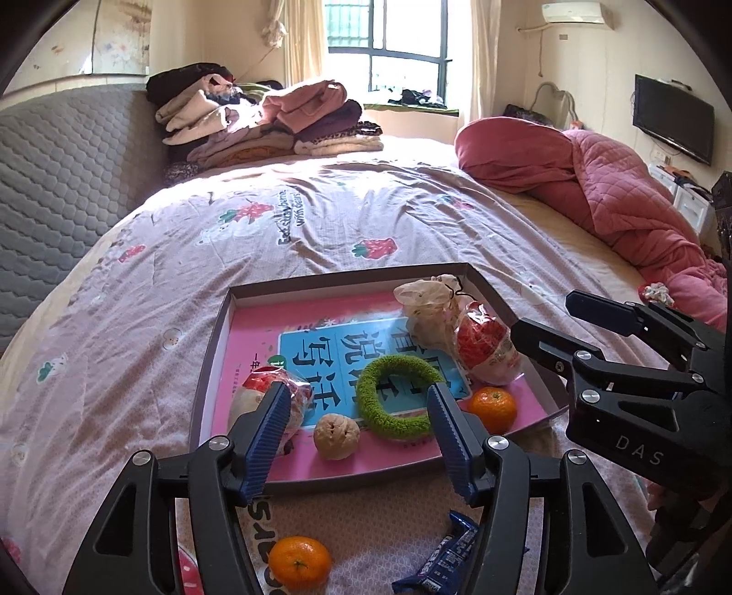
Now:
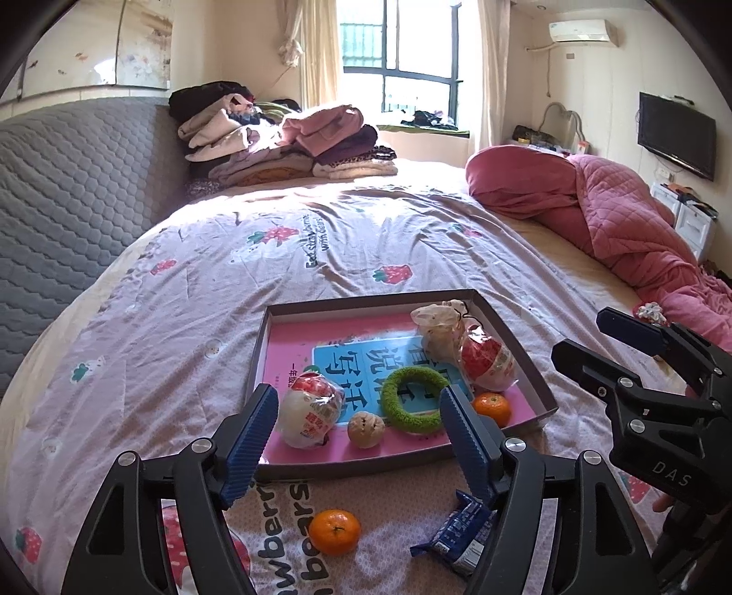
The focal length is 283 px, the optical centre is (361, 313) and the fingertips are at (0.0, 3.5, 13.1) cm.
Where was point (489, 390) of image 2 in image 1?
[489, 383]
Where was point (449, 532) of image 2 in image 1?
[440, 567]
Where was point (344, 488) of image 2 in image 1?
[312, 507]
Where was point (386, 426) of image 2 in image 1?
[362, 431]
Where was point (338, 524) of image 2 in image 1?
[300, 557]
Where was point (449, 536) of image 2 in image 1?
[440, 572]
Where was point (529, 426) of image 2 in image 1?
[537, 427]
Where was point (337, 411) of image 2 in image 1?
[301, 413]
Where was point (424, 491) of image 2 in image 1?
[410, 511]
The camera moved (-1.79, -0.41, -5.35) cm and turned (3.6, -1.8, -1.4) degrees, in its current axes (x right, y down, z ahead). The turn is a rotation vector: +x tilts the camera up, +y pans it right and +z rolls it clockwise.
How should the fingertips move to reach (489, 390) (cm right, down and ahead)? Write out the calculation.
Same point in image 1: (489, 383)
Lens distortion: too large to triangulate
Depth by eye ≈ 27.2 cm
Right of the camera ≈ 13.6 cm
Down from the camera ≈ 8.1 cm
Offset = (right, down, depth) - fingertips = (13.6, 8.1, 27.2) - (0.0, 3.5, 13.1) = (13.6, 4.6, 14.1) cm
Between the fingers? no
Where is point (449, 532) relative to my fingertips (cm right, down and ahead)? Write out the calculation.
Same point in image 1: (440, 567)
Lens distortion: too large to triangulate
Depth by eye ≈ 15.0 cm
Right of the camera ≈ 6.2 cm
Down from the camera ≈ 15.5 cm
Offset = (right, down, depth) - fingertips = (6.2, 15.5, 15.0) - (0.0, 3.5, 13.1) = (6.2, 12.0, 1.9) cm
Between the fingers? no
